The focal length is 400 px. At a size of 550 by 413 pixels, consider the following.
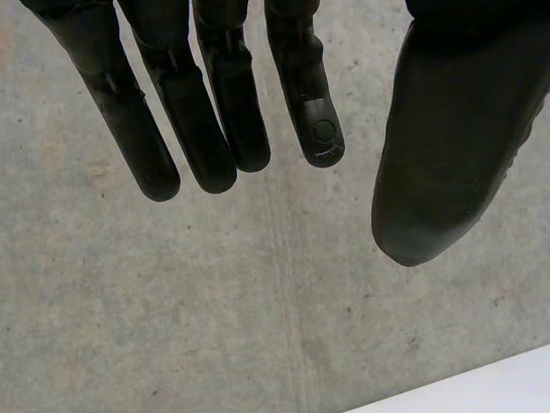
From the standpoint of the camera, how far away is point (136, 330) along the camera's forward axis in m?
0.54

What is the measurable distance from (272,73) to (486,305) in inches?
22.63

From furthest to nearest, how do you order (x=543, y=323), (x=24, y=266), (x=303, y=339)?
(x=543, y=323) → (x=303, y=339) → (x=24, y=266)

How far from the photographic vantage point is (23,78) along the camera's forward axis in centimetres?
53.2

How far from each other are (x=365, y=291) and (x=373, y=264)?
4.8 cm

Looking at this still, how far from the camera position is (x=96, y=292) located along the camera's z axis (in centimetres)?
52.7

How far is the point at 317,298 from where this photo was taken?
624 millimetres

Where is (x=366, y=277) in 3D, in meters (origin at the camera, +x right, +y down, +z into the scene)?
(0.153, 0.118, 0.656)

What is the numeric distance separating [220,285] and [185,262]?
0.202 ft

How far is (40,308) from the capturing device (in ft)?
1.66

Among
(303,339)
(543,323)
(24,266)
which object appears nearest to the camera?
(24,266)

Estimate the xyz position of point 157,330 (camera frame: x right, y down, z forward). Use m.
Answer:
(-0.161, 0.171, 0.545)

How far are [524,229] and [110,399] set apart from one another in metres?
0.79

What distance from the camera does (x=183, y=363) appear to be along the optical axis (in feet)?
1.80

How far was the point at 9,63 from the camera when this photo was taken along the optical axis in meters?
0.53

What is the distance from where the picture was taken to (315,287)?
0.62 metres

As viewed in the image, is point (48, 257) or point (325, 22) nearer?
point (48, 257)

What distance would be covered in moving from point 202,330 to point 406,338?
1.134 feet

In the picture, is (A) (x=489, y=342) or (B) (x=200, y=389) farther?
(A) (x=489, y=342)

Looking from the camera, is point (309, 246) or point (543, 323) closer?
point (309, 246)

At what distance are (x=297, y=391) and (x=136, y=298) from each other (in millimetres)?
276

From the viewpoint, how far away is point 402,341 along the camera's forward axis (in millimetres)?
662

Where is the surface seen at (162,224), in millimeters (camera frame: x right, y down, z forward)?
(-158, 26, 564)
